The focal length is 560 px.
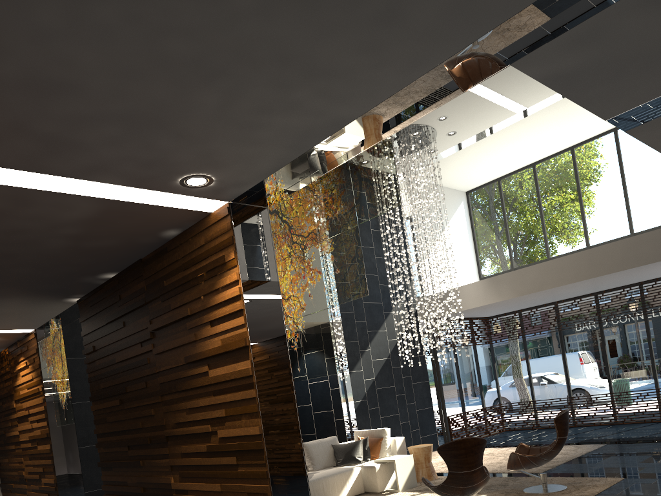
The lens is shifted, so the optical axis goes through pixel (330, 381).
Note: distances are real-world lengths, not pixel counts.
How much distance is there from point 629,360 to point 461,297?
365 centimetres

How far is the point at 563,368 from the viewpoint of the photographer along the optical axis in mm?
12332

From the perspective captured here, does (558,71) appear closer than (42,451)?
Yes

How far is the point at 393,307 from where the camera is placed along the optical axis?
401 inches

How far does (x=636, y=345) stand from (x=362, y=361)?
221 inches

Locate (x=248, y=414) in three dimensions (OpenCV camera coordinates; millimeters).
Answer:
(-526, 214, 3588)

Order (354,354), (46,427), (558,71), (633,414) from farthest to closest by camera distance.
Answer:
1. (633,414)
2. (354,354)
3. (46,427)
4. (558,71)

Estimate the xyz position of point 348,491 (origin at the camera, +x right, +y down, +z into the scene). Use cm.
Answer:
(25, 152, 776)

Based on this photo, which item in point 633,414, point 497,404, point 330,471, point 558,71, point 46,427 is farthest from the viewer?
point 497,404

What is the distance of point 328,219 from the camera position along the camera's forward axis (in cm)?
465

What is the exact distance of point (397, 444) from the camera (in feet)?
28.0

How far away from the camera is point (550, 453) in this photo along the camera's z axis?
251 inches

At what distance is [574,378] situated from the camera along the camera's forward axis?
1218cm

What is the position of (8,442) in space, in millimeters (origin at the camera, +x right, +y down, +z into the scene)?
(-4670, 882, 8062)

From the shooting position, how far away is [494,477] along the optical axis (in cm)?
781

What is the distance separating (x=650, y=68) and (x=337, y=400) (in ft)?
25.5

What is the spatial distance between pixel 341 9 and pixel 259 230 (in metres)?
1.85

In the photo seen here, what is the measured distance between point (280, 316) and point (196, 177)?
998mm

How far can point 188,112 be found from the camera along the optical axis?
2431 millimetres

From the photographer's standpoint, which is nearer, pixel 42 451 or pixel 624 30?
pixel 624 30

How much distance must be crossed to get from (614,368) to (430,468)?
18.6ft

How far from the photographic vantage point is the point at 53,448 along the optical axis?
21.9 ft

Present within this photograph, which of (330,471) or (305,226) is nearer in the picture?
(305,226)
